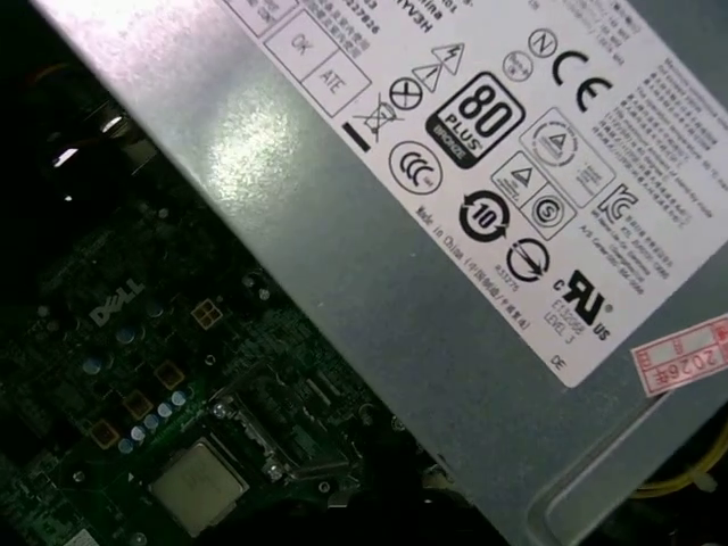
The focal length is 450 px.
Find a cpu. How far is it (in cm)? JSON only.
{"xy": [199, 484], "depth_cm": 19.0}
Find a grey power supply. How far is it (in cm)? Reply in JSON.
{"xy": [455, 228], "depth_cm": 6.0}
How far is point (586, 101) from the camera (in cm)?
6.1
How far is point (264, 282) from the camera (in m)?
0.20
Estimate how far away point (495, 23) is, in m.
0.06
